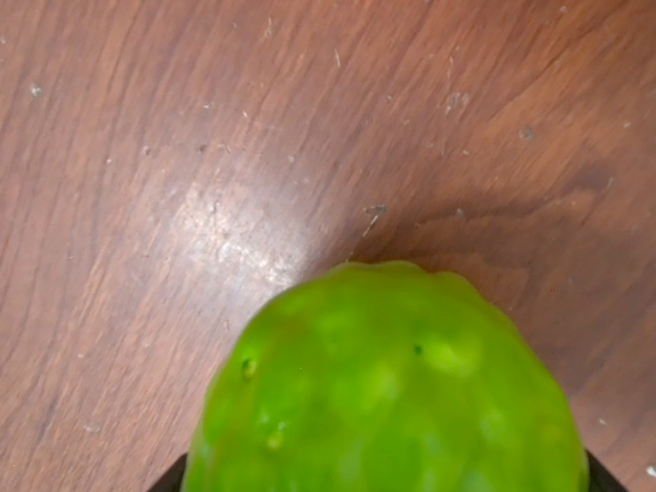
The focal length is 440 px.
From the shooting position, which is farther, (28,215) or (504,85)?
(28,215)

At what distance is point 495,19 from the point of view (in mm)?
94

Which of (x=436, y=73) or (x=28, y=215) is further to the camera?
(x=28, y=215)

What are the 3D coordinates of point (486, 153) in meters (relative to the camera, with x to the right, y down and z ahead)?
(0.038, -0.021, 0.102)

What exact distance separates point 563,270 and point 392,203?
46 mm

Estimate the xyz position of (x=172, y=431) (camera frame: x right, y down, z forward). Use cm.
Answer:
(-4.6, 5.2, 14.3)

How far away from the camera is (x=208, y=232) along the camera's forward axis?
0.123 m

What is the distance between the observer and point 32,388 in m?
0.150

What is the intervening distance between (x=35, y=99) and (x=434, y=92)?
0.103 metres

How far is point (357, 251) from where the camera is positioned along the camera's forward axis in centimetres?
11.5

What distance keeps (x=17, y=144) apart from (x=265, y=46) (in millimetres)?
73

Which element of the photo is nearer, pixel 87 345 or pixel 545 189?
pixel 545 189

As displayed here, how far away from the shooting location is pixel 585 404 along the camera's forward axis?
112mm

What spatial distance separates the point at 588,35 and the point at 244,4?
7.9 cm

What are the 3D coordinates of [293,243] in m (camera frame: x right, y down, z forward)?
(-0.009, -0.001, 0.118)

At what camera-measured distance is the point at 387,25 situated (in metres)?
0.099

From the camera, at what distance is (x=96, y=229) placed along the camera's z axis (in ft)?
0.428

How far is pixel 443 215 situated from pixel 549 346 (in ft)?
0.141

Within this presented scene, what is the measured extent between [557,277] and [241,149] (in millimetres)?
85

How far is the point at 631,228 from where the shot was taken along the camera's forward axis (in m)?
0.098

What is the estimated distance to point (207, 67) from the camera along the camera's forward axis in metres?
0.111
